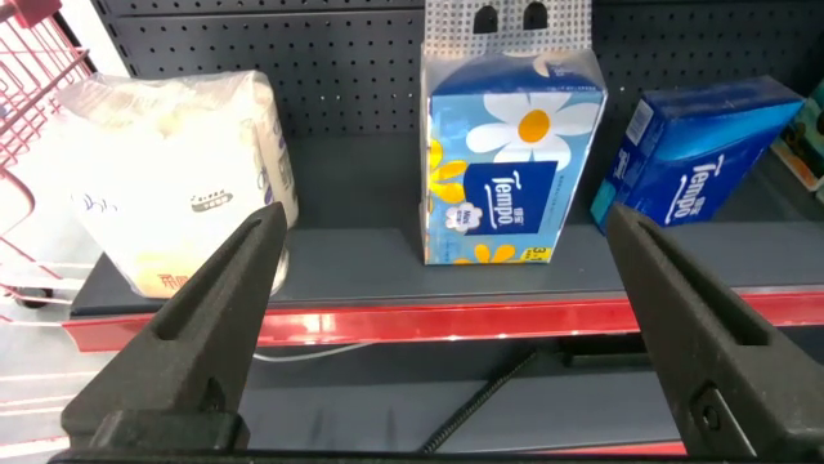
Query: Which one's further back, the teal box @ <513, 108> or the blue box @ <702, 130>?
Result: The blue box.
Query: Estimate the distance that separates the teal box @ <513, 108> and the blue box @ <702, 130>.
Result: 19.5 cm.
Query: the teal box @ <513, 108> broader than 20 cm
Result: No.
